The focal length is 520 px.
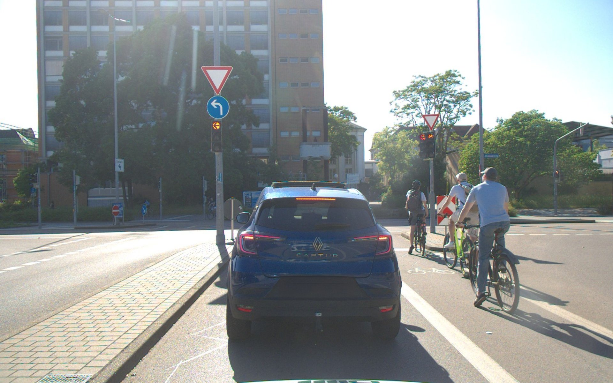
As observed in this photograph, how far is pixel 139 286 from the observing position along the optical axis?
765cm

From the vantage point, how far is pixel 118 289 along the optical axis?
7378 mm

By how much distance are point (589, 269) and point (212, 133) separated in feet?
157

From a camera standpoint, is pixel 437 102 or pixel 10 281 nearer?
pixel 10 281

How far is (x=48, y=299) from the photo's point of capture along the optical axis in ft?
24.8

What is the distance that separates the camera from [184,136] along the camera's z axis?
1995 inches

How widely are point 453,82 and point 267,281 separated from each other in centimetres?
6536

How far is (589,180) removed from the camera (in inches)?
1959

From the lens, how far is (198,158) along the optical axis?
51237 mm

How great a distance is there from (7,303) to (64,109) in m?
47.8

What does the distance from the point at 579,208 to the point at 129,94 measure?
136ft

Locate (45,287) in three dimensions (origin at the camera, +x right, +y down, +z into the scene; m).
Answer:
(-4.33, 1.54, 8.38)

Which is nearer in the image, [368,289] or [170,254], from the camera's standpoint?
[368,289]

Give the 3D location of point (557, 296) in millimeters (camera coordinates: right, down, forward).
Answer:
(3643, 1527, 7618)

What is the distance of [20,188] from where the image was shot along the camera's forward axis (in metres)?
72.8

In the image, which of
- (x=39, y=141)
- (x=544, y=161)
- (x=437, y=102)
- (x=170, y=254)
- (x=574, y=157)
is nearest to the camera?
(x=170, y=254)

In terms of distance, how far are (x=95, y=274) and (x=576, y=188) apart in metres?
57.0

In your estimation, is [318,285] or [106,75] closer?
[318,285]

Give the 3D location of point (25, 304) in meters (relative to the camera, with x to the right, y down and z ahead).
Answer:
(-3.99, 1.54, 7.19)

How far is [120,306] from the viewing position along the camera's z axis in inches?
248

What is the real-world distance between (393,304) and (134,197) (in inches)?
2508

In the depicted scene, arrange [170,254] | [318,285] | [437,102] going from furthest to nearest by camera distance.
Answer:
[437,102] → [170,254] → [318,285]

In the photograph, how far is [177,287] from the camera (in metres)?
7.55
